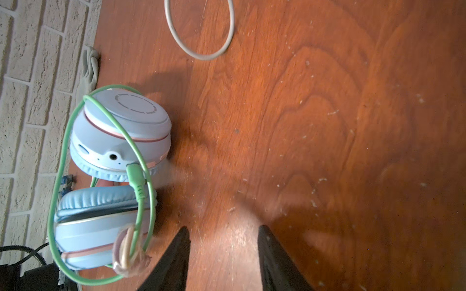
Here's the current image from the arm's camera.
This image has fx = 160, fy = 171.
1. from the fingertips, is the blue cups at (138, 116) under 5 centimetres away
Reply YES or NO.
NO.
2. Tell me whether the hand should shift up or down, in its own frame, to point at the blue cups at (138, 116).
Up.
